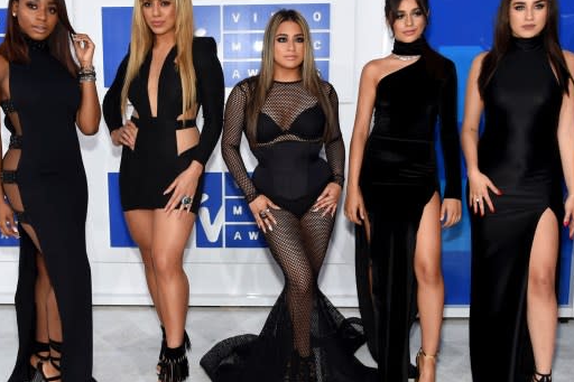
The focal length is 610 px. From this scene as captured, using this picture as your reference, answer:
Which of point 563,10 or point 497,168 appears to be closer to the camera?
point 497,168

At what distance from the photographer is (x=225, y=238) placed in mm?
3870

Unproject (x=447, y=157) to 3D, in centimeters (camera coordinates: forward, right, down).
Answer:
(261, 69, -14)

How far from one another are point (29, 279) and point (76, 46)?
106 cm

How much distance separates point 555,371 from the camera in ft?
10.0

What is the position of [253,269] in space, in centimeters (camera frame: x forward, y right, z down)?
(390, -21, 50)

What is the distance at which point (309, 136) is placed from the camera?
8.74 ft

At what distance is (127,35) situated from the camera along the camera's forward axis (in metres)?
3.64

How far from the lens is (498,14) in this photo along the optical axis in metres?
2.53

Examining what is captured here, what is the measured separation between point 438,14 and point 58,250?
94.9 inches

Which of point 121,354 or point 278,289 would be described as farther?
point 278,289

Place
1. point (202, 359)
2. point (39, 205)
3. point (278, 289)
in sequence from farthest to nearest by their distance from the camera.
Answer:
1. point (278, 289)
2. point (202, 359)
3. point (39, 205)

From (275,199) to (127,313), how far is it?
170 centimetres

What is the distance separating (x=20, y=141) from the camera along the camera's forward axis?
2.47 metres

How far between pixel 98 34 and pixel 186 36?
1.31m

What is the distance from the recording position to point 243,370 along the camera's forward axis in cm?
284

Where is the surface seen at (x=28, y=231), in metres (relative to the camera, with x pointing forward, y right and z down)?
(2.56, -1.10, 0.17)

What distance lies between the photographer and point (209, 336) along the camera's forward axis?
3.48 meters

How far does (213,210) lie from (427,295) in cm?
163

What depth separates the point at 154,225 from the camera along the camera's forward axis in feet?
8.85

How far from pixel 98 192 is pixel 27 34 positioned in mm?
1538

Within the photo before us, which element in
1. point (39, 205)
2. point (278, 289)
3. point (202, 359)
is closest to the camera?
point (39, 205)

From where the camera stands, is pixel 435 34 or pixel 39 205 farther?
pixel 435 34
